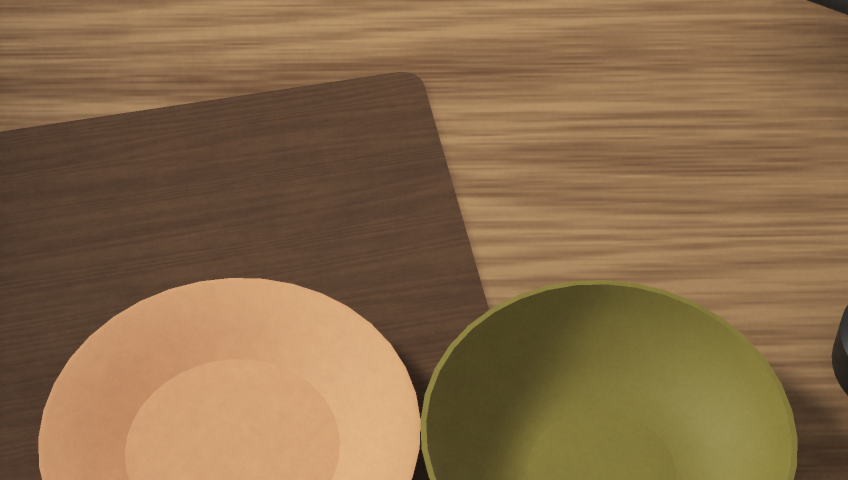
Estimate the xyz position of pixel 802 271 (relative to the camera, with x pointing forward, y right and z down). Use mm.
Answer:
(1101, 220, 18)

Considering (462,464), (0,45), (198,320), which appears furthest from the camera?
(0,45)

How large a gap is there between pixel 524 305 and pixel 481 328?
0.03 meters

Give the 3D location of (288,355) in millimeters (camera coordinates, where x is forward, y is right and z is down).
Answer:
(1052, -75, 64)

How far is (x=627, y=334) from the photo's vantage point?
1.04 meters

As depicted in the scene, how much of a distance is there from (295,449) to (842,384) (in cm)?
30.2

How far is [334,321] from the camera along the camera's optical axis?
1.05m

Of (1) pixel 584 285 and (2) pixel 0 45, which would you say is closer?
(1) pixel 584 285

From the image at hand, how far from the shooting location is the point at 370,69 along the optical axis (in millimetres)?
1200

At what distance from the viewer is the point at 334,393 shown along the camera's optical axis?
3.402ft

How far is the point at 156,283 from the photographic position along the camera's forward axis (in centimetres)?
109.1

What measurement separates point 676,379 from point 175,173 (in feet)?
1.08

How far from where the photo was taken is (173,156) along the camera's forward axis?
1152 mm

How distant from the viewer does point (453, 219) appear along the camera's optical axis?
1.12 metres

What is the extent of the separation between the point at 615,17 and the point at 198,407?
0.39 metres

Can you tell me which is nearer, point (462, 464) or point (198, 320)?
point (462, 464)

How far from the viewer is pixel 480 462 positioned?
1004 millimetres

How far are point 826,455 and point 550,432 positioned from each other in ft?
0.49

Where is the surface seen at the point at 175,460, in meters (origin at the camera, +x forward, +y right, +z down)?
(1.013, -0.133, 0.118)

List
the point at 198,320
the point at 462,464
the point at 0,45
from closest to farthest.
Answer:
the point at 462,464 → the point at 198,320 → the point at 0,45

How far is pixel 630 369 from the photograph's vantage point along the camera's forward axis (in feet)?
3.42

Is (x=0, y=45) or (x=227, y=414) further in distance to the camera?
(x=0, y=45)

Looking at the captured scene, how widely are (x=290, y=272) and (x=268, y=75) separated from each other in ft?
0.52
